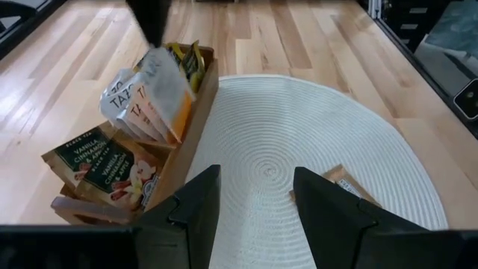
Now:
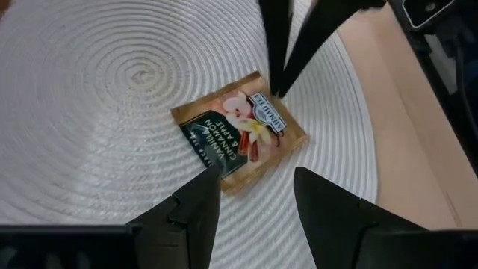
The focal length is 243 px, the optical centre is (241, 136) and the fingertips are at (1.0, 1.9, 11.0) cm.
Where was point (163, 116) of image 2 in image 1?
[284, 195]
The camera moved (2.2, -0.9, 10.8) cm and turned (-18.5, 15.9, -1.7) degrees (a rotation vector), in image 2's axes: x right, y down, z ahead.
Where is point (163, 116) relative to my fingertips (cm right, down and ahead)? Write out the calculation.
Same point in image 1: (284, 195)
Lens distortion: small
Without the rotation = (284, 195) rotated by (18.5, -15.9, 1.7) degrees = (215, 115)
Disparity in x = 215 - 163 = 52 px
Pixels from centre = 215 - 241 = -26 px
Depth = (focal length × move right - pixels from centre × move ahead) / disparity = (243 × 2.2 - (-26) × 10.8) / 52 = (534.6 - (-280.8)) / 52 = 815.4 / 52 = 15.7 cm
Right of the camera = (x - centre x) × depth / focal length = (163 - 241) × 15.7 / 243 = -5.0 cm
Down from the camera = (y - centre y) × depth / focal length = (116 - 136) × 15.7 / 243 = -1.3 cm
From the fingertips = (right, down, depth) - fingertips = (-5.0, -1.3, 15.7) - (1.0, 1.9, 11.0) = (-6.0, -3.2, 4.7) cm
Is that point where the fingertips would close? no
